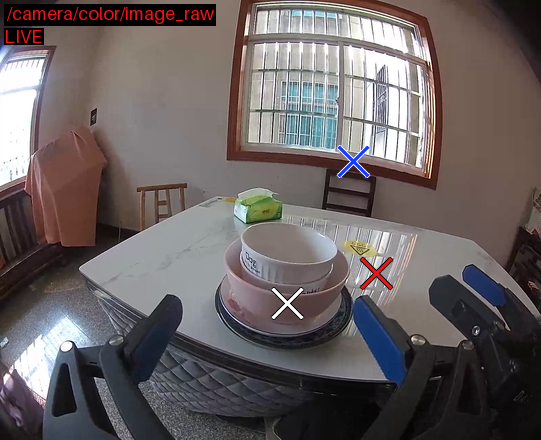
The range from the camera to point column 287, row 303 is 19.2 centimetres.
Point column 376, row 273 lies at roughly 40.7 centimetres from the camera.
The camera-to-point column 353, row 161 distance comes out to 121.7 centimetres.
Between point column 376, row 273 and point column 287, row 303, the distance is 31.0 centimetres.
